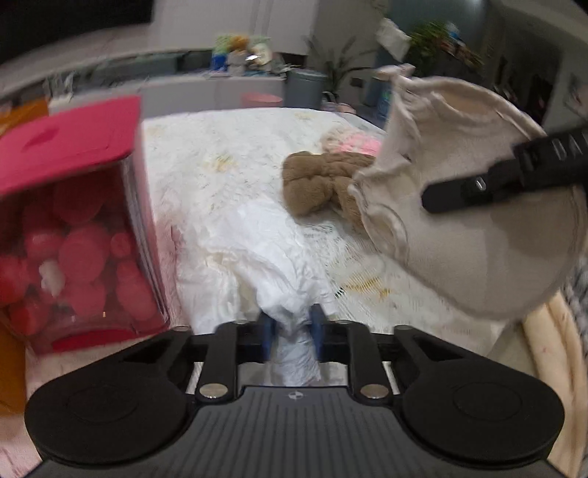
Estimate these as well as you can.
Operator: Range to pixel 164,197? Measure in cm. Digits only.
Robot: 23.2
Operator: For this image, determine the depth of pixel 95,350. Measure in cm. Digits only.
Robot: 11.9
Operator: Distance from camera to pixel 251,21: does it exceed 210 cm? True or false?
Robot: false
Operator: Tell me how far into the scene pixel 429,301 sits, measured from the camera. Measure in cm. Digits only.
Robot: 19.4
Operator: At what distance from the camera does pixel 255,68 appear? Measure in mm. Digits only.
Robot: 1526
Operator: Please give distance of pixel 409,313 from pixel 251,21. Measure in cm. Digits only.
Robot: 197.2
